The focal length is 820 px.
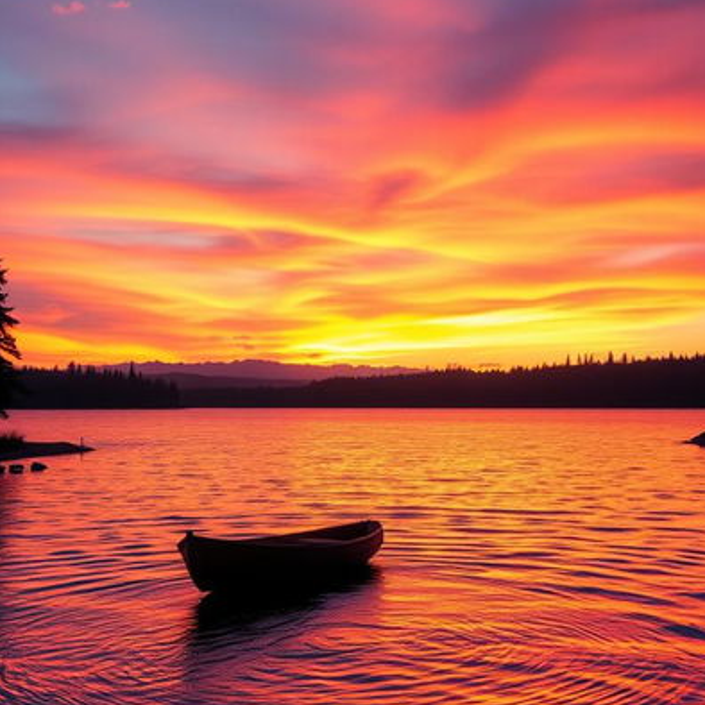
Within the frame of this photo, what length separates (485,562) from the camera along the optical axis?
976 inches

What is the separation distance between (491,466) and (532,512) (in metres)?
29.1

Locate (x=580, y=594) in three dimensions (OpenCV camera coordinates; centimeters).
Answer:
(550, 582, 2035)

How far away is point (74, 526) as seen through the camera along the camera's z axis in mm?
32355

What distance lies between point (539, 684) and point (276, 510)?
87.2 feet

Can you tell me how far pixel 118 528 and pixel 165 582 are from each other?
10748 millimetres

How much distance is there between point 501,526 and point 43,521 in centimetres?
1832

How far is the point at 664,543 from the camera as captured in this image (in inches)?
1125

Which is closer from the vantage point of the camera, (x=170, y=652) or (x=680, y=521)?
(x=170, y=652)

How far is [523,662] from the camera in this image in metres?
14.7

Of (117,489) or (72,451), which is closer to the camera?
(117,489)

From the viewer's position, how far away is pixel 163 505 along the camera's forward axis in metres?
40.2

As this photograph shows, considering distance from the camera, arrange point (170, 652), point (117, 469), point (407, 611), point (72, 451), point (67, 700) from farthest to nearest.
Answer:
point (72, 451), point (117, 469), point (407, 611), point (170, 652), point (67, 700)

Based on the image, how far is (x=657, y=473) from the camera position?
57244 millimetres

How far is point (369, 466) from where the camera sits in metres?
68.6

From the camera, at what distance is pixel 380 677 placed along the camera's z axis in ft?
45.8

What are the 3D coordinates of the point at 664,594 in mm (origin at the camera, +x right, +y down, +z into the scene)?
(7591, 5870, 20550)

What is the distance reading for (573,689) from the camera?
521 inches

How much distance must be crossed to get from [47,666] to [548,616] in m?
10.1

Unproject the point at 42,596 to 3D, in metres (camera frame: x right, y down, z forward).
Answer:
(-7.51, 5.88, 20.21)

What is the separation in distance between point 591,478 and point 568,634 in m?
39.5

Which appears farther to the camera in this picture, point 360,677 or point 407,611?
point 407,611

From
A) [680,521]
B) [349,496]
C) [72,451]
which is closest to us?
[680,521]
